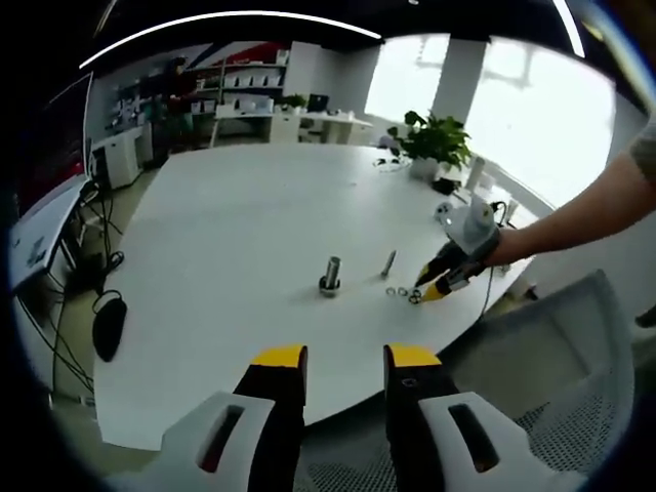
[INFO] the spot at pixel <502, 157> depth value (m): 1.92
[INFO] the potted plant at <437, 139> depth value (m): 0.83
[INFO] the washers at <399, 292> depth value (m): 0.38
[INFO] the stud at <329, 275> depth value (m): 0.32
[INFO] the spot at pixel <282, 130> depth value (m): 2.51
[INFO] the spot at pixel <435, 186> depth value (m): 0.91
